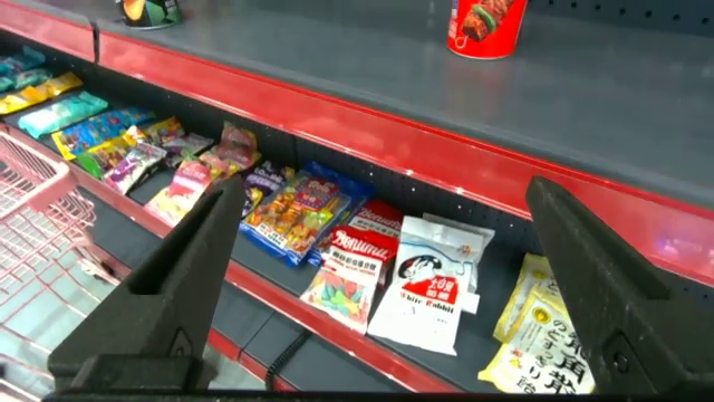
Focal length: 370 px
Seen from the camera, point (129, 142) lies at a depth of 96.2 cm.
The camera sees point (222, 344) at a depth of 102.3 cm.
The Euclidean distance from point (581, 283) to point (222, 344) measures 109.2 cm.
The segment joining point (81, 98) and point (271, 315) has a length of 87.3 cm.
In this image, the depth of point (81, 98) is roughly 110.7 cm.
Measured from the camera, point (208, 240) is 9.3 cm away.
